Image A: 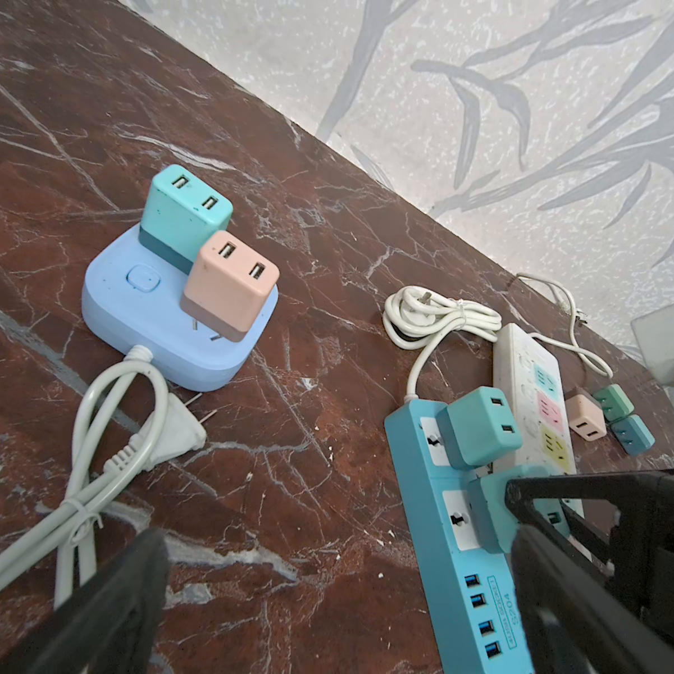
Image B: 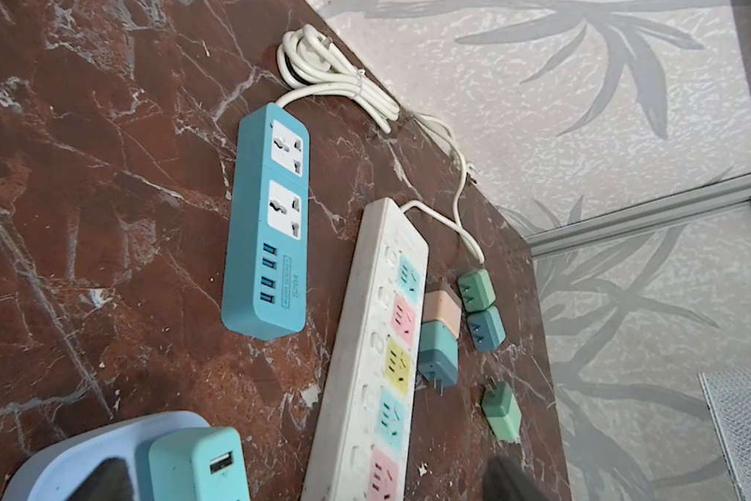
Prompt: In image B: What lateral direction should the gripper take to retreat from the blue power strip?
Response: right

